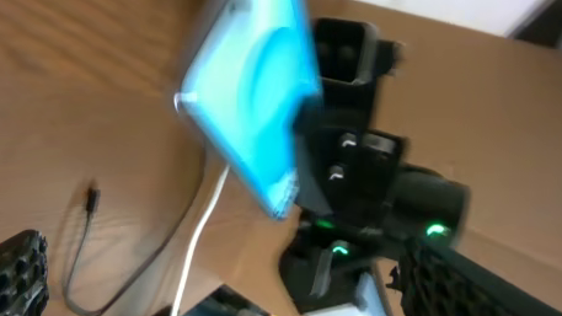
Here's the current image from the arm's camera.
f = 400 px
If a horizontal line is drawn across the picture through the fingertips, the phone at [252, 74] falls above it.
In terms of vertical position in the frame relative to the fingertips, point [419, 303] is further down.
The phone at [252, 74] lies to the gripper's right.
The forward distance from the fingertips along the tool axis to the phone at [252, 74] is 0.05 m.
